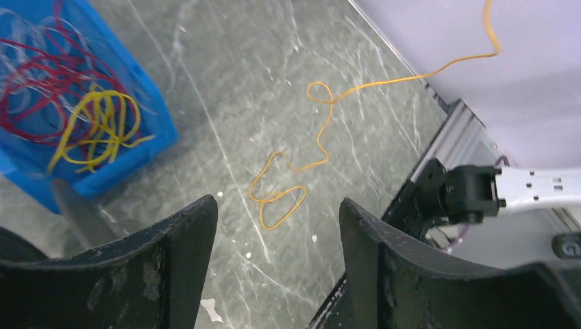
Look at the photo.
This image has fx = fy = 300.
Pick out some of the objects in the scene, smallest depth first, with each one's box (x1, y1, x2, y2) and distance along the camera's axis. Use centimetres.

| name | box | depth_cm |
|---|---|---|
| blue plastic bin | [0, 0, 177, 213] | 28.5 |
| white string | [0, 8, 95, 130] | 34.6 |
| red string | [0, 0, 127, 147] | 35.5 |
| yellow string | [47, 84, 155, 174] | 36.7 |

